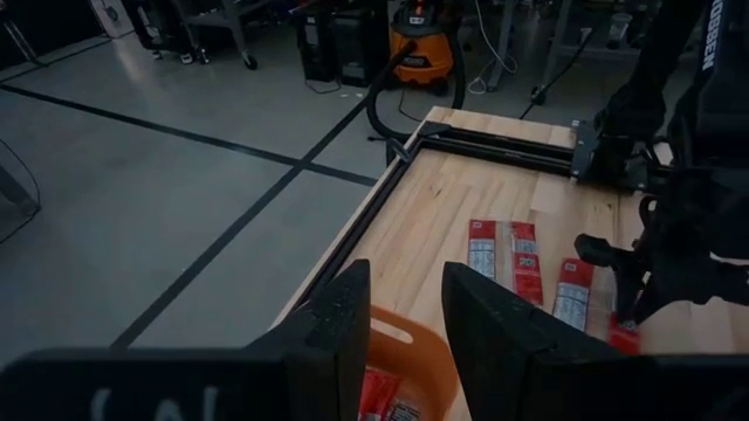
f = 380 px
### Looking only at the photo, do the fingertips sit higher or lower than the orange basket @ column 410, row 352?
Higher

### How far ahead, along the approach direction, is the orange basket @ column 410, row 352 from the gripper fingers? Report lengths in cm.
Roughly 24.2 centimetres

